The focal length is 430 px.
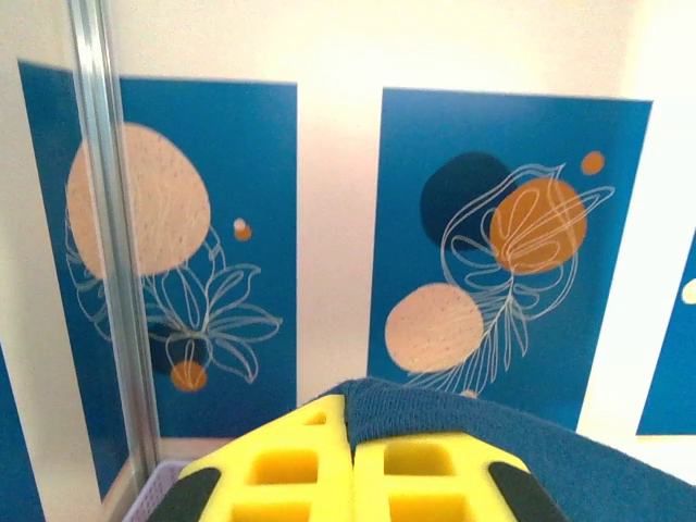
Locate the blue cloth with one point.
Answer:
[457, 418]

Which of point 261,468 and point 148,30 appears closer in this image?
point 261,468

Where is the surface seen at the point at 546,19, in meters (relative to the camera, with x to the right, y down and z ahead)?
(0.279, -0.341, 0.597)

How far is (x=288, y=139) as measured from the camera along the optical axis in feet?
2.058

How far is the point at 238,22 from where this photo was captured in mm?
576

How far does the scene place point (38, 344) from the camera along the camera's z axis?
1.619ft

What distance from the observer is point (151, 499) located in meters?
0.723

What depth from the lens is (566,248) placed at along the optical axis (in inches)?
27.74

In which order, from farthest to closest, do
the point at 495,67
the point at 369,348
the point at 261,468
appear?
the point at 369,348
the point at 495,67
the point at 261,468

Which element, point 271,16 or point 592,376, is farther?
point 592,376

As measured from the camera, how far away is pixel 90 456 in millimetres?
609

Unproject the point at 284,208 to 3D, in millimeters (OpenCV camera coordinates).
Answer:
(-99, -80, 658)

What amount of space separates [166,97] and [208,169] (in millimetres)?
112

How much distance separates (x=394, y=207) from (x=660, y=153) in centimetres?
42.8

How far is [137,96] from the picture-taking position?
0.597m

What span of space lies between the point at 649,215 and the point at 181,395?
85.0cm

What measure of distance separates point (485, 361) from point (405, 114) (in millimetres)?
447

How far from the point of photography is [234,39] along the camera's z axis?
582 mm
